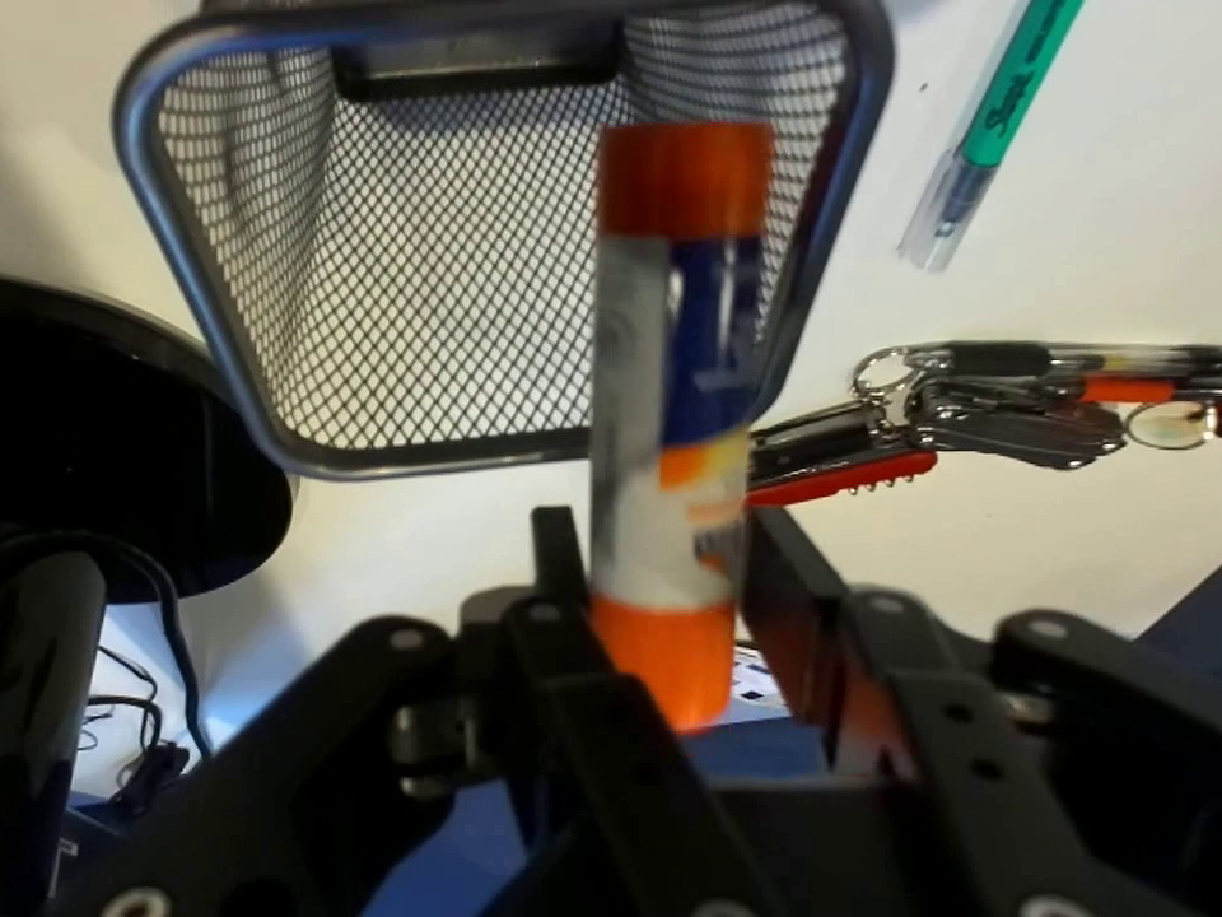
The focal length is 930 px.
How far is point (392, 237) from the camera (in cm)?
21.0
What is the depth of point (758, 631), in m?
0.159
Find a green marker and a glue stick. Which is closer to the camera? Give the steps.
Green marker: at (957, 189), depth ~ 26.7 cm
Glue stick: at (680, 170), depth ~ 12.5 cm
Comparison: 12.5 < 26.7
Closer: glue stick
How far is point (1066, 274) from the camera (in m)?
0.313
